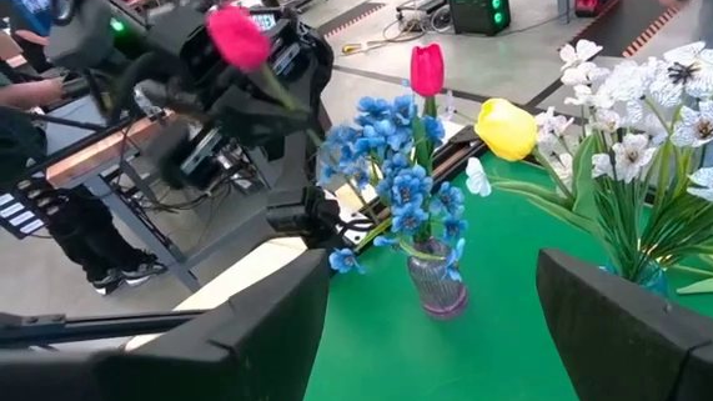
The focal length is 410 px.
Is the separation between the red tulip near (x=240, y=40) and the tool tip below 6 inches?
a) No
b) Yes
a) No
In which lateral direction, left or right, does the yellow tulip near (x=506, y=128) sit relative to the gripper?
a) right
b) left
a) right
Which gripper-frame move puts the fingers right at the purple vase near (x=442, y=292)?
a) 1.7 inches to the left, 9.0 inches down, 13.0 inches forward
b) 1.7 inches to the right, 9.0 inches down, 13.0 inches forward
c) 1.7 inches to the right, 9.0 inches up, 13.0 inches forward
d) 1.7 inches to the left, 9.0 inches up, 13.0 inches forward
b) 1.7 inches to the right, 9.0 inches down, 13.0 inches forward
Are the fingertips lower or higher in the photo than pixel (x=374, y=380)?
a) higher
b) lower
a) higher
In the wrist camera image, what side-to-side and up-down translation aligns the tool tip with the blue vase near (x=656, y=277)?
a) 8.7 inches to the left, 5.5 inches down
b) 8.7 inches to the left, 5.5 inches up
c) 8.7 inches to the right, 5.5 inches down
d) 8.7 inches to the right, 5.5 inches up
c) 8.7 inches to the right, 5.5 inches down
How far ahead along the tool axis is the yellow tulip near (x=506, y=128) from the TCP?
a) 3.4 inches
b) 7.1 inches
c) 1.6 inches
b) 7.1 inches
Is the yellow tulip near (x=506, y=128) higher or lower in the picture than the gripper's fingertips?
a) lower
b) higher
b) higher
